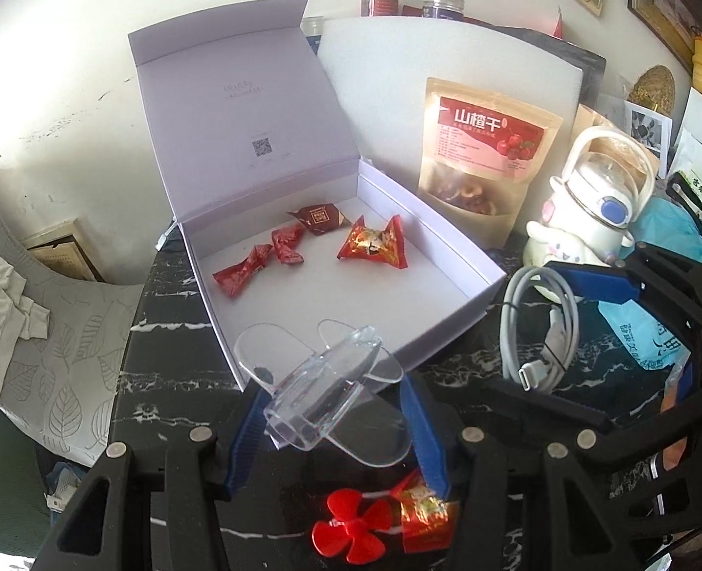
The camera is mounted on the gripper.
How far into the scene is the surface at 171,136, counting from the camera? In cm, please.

25 cm, roughly.

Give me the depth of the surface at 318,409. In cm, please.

It's roughly 11 cm from the lens.

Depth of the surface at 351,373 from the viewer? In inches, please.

I'd say 5 in.

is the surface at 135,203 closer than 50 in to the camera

yes

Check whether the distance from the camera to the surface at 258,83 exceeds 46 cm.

no

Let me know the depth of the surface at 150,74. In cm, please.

I'd say 23 cm.

